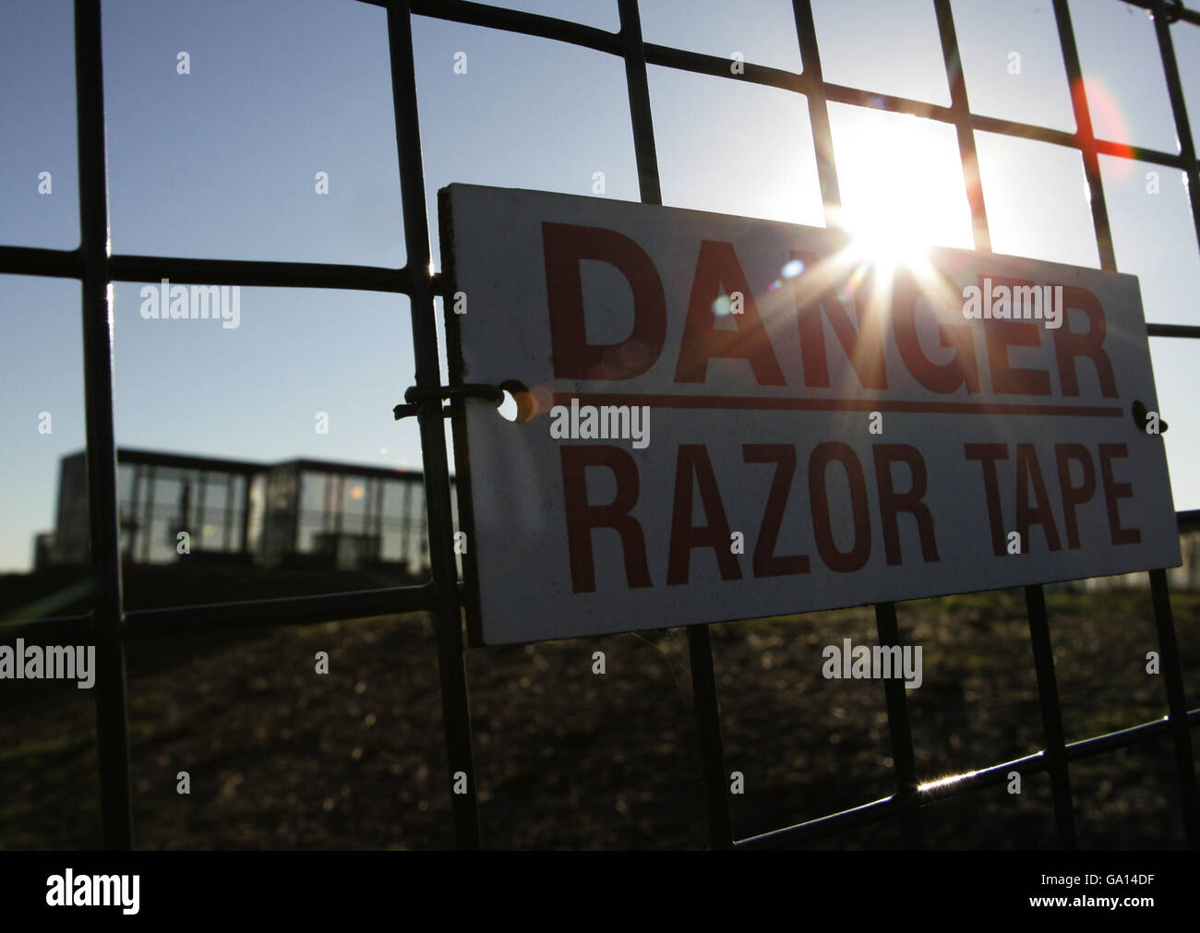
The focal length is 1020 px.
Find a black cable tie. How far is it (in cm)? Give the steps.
Position in the image: (445, 393)
Edge pixels: (391, 411), (502, 388)
Apparent size = √((502 - 391)² + (411 - 388)²) = 113 px
Actual size ≈ 2.5 cm
Depth = focal length · actual size / apparent size = 1020 · 2.5 / 113 = 22.6 cm
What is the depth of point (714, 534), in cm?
24.9
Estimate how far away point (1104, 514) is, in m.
0.32
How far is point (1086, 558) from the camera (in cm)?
31.1
